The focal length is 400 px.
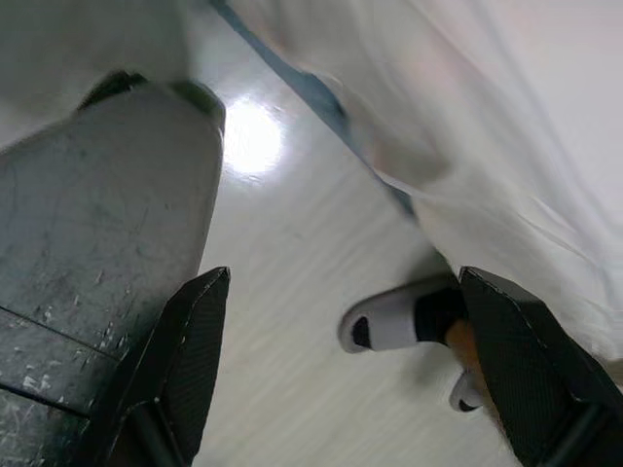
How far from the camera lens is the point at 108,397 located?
6.7 cm

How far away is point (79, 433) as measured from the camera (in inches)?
2.94

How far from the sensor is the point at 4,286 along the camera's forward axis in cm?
7.9

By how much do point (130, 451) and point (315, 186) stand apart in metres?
0.54

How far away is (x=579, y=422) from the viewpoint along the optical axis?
0.223 feet

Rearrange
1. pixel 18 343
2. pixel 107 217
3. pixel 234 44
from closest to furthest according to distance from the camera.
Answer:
pixel 18 343 → pixel 107 217 → pixel 234 44

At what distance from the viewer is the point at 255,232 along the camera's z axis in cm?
59.2

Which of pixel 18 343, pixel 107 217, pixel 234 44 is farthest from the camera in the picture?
pixel 234 44

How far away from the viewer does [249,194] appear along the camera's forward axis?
57.6 centimetres

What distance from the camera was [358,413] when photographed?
0.74m

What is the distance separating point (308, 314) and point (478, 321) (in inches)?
22.28

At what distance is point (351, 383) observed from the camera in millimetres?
718

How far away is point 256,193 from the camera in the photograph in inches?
22.67

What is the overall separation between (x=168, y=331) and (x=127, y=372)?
0.034 feet

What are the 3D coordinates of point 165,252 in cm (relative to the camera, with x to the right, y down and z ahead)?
(-4.2, 0.7, 11.4)

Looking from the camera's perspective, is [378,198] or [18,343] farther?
[378,198]

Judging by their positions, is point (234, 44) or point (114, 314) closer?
point (114, 314)

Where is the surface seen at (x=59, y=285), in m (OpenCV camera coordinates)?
(-0.055, 0.013, 0.086)

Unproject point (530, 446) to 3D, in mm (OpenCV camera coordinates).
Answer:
(44, 44, 80)

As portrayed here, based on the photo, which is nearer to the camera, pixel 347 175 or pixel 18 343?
pixel 18 343

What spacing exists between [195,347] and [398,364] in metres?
0.71

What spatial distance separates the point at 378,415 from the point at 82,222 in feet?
2.54

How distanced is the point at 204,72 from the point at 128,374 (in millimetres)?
515
